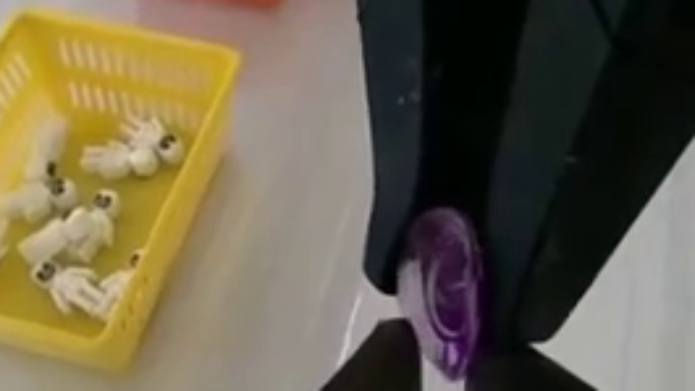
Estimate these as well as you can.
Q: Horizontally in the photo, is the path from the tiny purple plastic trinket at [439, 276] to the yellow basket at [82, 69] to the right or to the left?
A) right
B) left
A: B)
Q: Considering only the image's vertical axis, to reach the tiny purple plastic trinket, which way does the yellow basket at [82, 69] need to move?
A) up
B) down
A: B)
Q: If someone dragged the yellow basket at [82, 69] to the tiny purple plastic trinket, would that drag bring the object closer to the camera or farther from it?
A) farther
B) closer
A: B)
